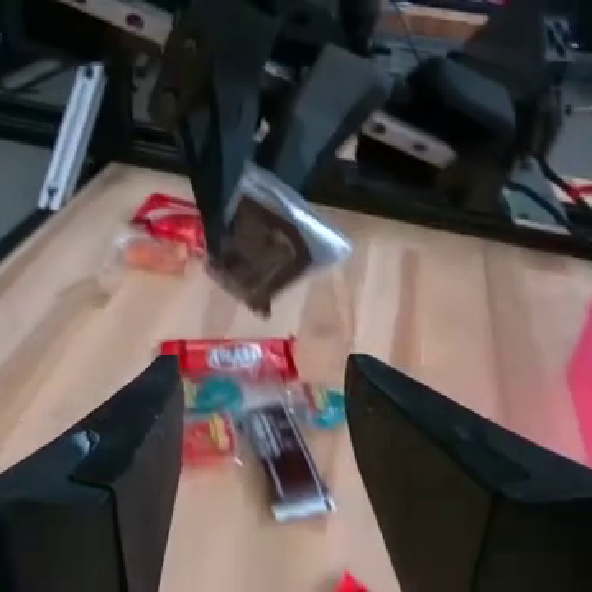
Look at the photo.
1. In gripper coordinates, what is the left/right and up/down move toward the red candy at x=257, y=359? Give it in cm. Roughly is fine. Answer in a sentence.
The alignment correction needed for the red candy at x=257, y=359 in the gripper's frame is 1 centimetre to the right and 10 centimetres down.
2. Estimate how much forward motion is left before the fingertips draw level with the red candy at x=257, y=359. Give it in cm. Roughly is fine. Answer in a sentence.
Along the tool axis, the red candy at x=257, y=359 sits beyond the tool tip by 21 centimetres.
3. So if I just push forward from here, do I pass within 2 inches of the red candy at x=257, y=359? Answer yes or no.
No.
